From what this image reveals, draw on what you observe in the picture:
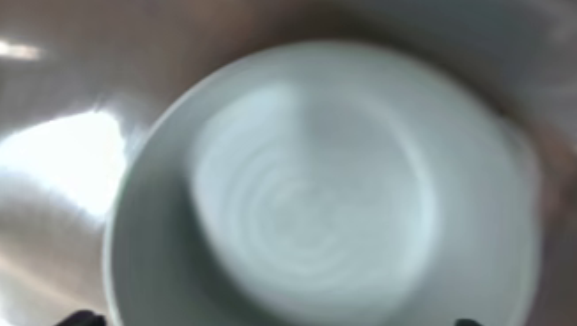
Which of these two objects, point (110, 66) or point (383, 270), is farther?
point (383, 270)

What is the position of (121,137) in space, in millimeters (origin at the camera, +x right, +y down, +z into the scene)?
(-59, -9, 201)

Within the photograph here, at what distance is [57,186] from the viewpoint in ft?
0.662

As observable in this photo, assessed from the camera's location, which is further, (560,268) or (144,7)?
(560,268)

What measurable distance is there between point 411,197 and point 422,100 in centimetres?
3.6

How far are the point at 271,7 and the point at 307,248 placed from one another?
8.8cm

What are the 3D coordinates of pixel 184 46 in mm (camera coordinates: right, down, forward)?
(-36, -40, 198)

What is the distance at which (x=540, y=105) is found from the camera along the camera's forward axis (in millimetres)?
212

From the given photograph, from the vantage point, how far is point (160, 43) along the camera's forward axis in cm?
19.7

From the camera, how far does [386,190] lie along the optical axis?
212 mm

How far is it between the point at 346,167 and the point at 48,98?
0.353 ft

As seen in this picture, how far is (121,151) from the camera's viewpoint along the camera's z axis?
20.2cm

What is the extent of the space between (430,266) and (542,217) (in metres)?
0.048

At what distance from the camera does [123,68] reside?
0.646 feet

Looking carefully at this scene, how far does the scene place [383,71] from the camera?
0.670 feet

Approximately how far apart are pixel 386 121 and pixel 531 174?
0.059 metres

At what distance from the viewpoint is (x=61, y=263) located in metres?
0.206

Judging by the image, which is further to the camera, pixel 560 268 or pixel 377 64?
pixel 560 268

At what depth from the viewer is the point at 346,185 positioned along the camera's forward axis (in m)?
0.211

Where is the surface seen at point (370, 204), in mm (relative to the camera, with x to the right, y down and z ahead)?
(30, 15, 212)

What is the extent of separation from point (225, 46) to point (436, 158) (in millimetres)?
85
